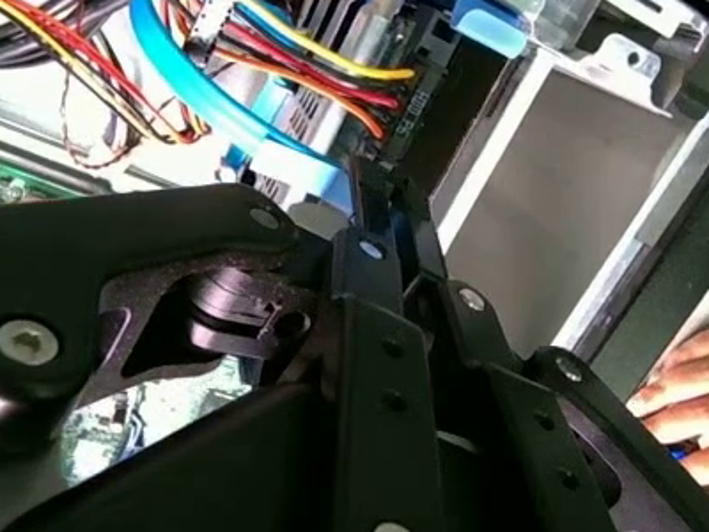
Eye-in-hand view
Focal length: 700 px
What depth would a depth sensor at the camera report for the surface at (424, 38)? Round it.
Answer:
~16 centimeters
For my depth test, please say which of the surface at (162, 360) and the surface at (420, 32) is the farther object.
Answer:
the surface at (420, 32)
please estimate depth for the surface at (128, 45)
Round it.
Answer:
~28 centimeters
